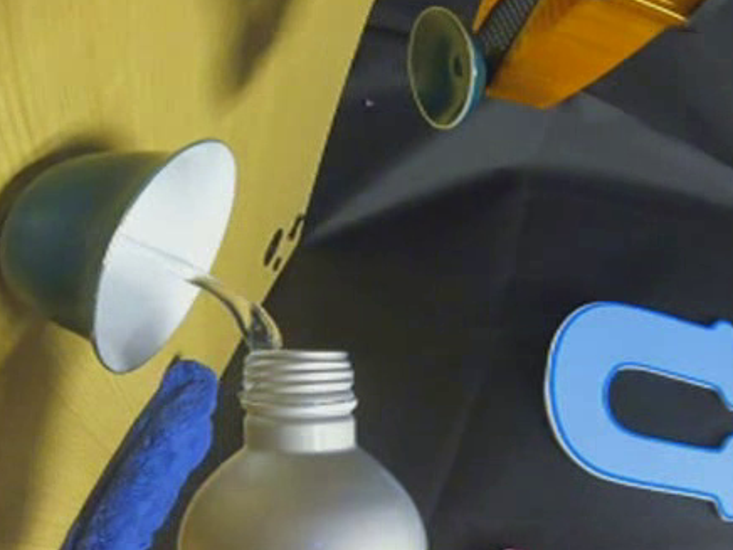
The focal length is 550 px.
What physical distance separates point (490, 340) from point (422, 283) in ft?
0.340

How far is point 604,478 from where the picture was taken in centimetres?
46.0

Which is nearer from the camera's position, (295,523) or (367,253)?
(295,523)

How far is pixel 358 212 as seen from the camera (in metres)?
0.621

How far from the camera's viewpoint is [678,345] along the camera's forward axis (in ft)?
1.799

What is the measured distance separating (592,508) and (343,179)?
47.4 centimetres

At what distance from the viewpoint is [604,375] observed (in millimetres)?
526

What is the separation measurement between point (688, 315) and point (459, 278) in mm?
292

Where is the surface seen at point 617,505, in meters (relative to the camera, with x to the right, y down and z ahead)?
(0.255, 0.238, 0.440)

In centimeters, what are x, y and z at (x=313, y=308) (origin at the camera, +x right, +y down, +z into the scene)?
(-5.7, 4.1, 58.1)

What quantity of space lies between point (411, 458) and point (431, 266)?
0.245 meters

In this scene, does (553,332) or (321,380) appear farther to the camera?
(553,332)

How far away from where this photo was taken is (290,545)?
93 millimetres

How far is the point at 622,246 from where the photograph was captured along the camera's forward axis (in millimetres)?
625

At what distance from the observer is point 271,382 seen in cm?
11.5

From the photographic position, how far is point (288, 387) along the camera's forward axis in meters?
0.114

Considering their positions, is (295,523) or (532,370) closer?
(295,523)

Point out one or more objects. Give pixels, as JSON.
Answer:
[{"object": "towel", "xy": [133, 486]}, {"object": "teacup", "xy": [121, 253]}, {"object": "lid", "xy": [446, 68]}]
